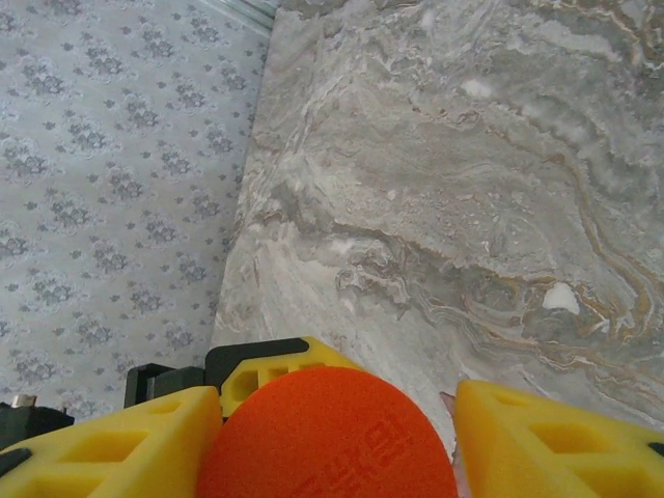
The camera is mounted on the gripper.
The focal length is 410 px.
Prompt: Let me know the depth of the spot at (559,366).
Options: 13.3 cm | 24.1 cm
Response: 24.1 cm

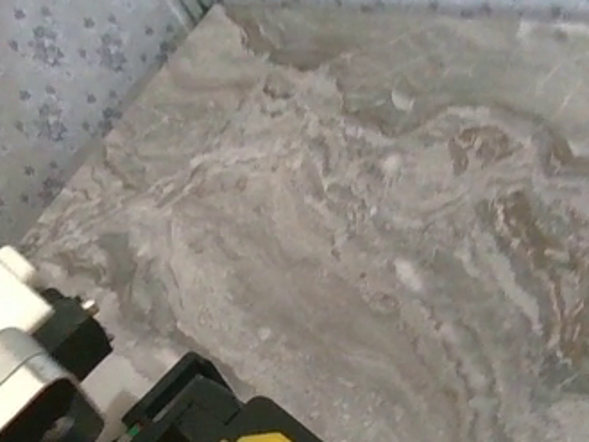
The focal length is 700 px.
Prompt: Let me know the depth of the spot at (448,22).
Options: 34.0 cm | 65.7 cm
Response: 65.7 cm

